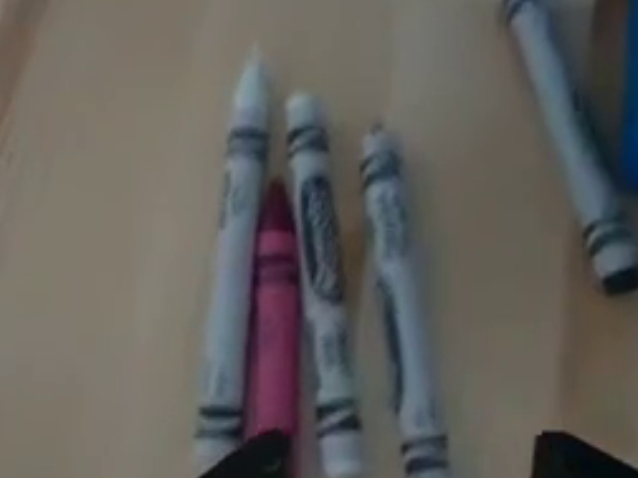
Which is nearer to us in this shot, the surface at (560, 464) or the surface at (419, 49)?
The surface at (560, 464).
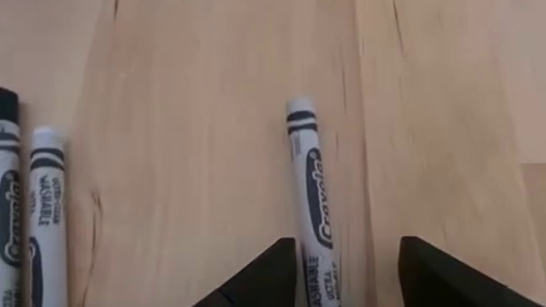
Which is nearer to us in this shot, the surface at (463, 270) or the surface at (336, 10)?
The surface at (463, 270).
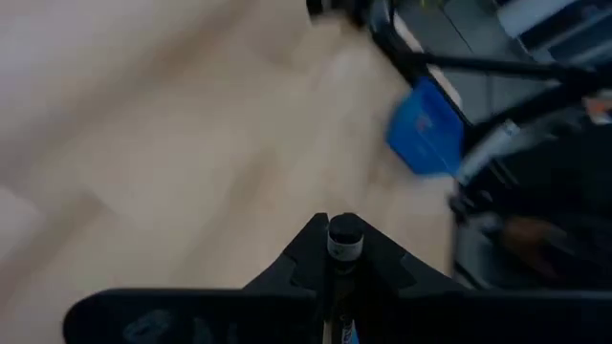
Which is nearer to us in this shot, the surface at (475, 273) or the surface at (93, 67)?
The surface at (93, 67).
